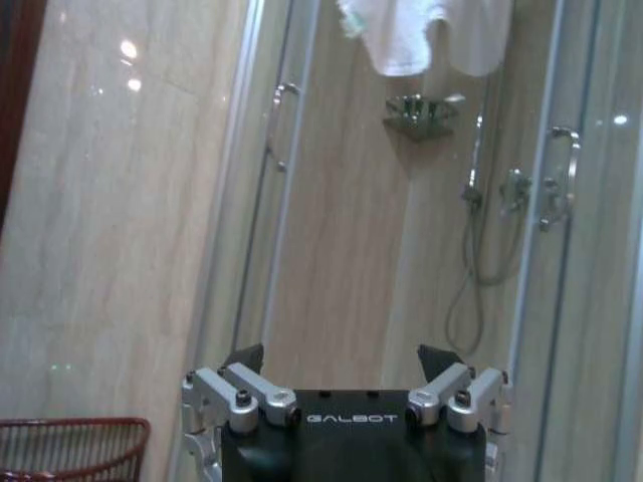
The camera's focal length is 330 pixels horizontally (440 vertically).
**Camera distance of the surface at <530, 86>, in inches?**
~44.1 inches

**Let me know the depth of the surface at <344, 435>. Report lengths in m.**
~0.127 metres

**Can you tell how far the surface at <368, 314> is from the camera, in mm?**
~1446 millimetres

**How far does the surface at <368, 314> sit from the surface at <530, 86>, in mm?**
~884 millimetres

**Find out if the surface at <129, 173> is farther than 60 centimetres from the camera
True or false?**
true

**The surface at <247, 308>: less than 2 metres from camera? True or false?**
true

